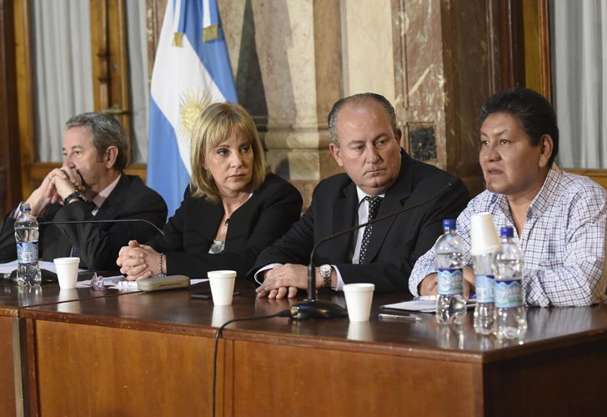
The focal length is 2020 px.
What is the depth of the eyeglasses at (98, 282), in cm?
727.3
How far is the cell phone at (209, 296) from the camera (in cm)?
643.0
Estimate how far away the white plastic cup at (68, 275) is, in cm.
719.1
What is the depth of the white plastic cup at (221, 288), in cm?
603.5
